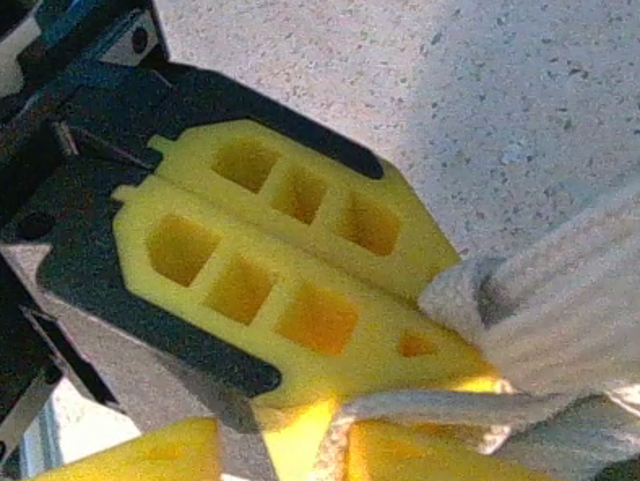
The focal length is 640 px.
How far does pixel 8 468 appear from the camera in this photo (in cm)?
13.3

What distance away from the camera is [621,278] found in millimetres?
78

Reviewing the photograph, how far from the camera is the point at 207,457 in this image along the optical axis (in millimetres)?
81

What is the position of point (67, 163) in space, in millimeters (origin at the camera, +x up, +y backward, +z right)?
(13, -104, -43)

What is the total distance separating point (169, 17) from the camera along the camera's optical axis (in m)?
0.424

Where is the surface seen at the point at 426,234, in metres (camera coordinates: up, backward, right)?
(0.001, -0.108, 0.018)

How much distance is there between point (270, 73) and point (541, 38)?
5.71 inches

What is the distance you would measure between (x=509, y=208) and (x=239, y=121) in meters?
0.125

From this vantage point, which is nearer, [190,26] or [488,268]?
[488,268]

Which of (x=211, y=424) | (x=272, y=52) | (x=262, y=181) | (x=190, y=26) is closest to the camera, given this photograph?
(x=211, y=424)

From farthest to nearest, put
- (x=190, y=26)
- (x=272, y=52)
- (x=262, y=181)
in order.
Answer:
(x=190, y=26) > (x=272, y=52) > (x=262, y=181)

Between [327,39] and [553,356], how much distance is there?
0.237 m

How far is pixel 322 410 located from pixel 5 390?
63 millimetres

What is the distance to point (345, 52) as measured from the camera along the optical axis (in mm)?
288

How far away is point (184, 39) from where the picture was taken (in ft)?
1.308

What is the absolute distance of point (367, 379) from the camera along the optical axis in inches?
3.60

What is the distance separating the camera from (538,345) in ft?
0.298

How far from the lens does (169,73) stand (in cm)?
15.0

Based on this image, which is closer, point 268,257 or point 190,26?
point 268,257

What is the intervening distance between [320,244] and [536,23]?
16.1cm

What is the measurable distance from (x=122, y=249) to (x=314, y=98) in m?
0.214

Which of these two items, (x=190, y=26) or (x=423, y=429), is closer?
(x=423, y=429)

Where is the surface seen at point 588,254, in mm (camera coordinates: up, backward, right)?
(-2, -79, 32)
